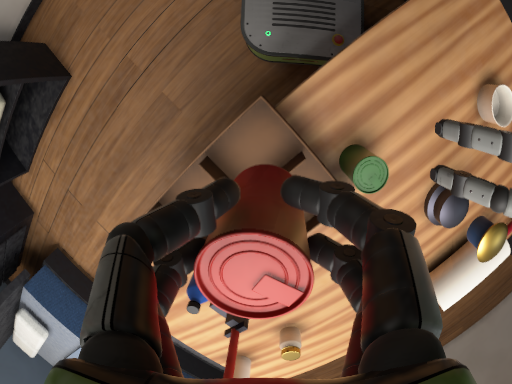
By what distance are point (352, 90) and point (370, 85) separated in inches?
1.44

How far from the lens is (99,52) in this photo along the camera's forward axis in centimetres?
103.3

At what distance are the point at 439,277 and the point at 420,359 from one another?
0.63 meters

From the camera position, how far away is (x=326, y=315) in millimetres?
603

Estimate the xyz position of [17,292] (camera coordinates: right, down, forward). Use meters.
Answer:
(-1.646, 0.693, 1.087)

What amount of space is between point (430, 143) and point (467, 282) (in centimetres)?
34.5

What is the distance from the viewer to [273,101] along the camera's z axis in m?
1.11

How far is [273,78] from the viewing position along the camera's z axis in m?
1.07

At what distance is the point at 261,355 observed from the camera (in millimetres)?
693

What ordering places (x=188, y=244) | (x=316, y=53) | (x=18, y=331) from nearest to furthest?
(x=188, y=244) → (x=316, y=53) → (x=18, y=331)

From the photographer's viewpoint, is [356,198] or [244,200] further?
[244,200]

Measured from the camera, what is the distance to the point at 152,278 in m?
0.07

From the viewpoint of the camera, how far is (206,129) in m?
1.18

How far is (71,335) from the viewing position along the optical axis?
1237 mm

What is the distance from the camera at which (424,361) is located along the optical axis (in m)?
0.03

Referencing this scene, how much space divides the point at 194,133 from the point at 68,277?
145.1 cm

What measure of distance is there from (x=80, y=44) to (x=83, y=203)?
992 millimetres

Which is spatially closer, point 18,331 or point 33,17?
point 33,17

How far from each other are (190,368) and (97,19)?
2571 mm

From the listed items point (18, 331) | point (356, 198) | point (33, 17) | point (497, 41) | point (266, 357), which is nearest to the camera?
point (356, 198)

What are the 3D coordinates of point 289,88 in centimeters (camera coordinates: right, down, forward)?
(15.3, -47.2, 108.0)

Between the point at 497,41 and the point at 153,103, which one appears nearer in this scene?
the point at 497,41

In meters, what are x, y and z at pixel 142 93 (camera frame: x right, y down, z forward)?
(-0.571, -0.496, 1.118)
